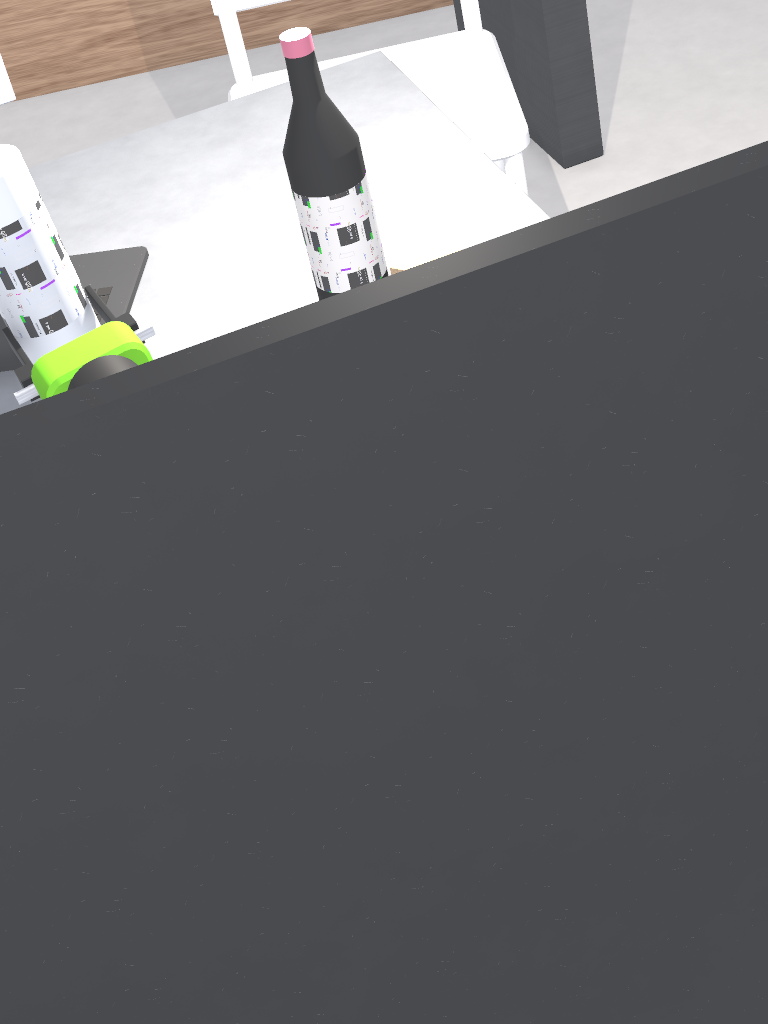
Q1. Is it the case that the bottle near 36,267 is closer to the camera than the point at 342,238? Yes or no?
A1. Yes

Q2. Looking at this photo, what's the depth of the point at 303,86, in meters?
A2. Roughly 1.57 m from the viewpoint.

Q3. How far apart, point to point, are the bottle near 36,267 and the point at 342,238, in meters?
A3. My estimate is 0.34 m.

